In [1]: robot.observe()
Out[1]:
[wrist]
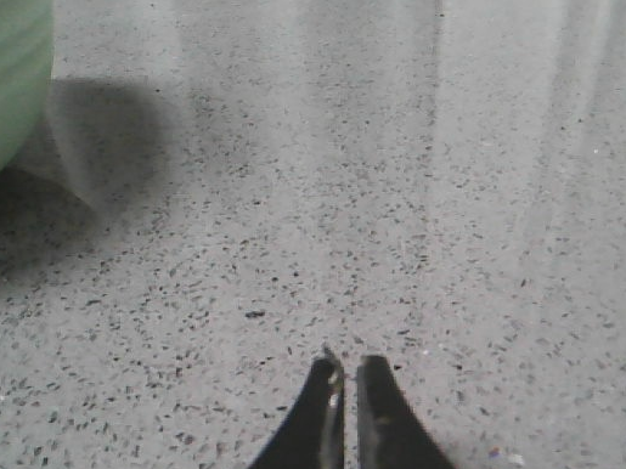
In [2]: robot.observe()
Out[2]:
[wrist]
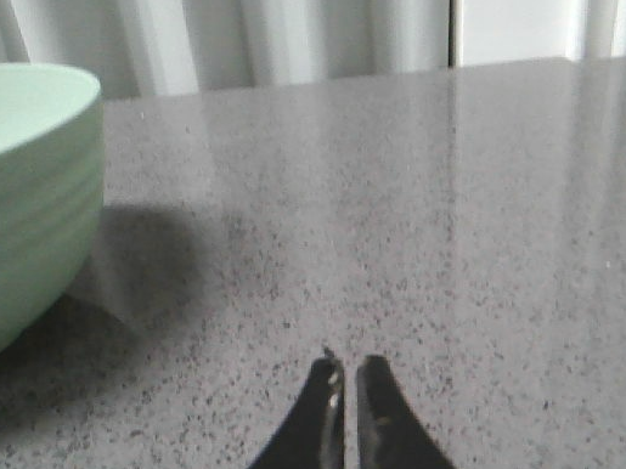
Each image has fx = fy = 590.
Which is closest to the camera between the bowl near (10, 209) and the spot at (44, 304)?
the bowl near (10, 209)
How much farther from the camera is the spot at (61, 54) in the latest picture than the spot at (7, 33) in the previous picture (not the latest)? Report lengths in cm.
43.5 centimetres
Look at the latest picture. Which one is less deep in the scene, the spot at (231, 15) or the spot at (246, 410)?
the spot at (246, 410)
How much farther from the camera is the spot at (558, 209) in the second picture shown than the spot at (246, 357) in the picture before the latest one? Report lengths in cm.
15.1 centimetres
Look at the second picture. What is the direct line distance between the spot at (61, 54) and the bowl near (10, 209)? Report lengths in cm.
49.4 centimetres
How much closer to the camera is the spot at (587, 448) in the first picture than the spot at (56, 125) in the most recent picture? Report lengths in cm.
6.4 centimetres
